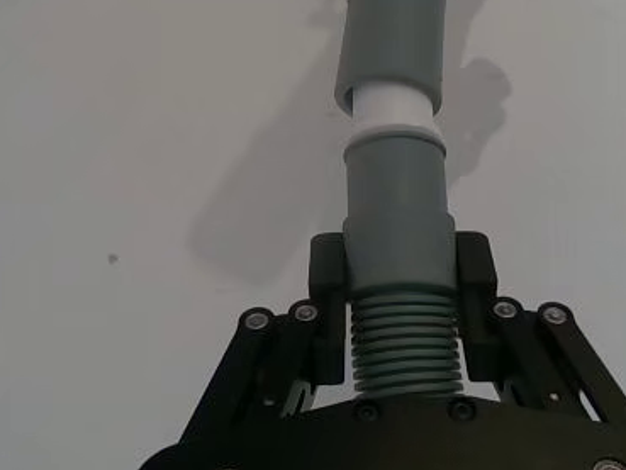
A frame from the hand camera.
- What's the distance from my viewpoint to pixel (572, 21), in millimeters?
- 315 millimeters.
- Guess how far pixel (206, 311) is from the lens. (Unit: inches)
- 12.8 inches.
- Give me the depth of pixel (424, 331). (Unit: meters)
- 0.158 meters.
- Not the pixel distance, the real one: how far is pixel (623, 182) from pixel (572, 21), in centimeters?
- 9.0 centimeters.
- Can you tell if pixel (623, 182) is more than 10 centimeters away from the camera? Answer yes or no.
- Yes.
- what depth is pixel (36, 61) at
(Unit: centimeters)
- 43.0 centimeters.
